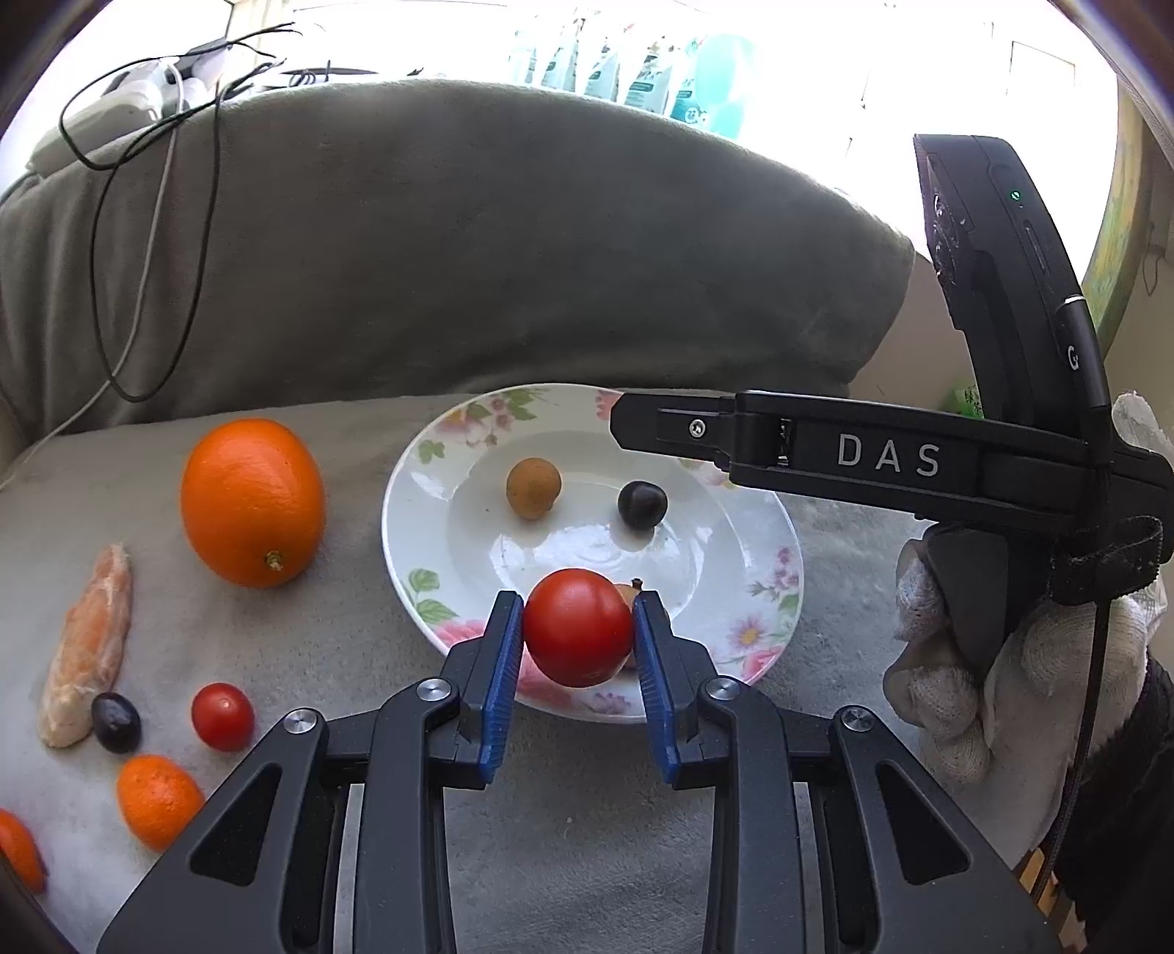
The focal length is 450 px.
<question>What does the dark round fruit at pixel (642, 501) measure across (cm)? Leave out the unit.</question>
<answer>2.3</answer>
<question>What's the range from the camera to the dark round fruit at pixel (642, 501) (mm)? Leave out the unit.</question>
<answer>206</answer>
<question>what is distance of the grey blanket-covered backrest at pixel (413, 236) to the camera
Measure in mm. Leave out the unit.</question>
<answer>211</answer>
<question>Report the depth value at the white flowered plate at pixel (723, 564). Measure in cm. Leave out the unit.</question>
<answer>19.7</answer>
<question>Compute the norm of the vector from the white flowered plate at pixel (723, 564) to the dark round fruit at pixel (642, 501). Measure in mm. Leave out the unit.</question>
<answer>48</answer>
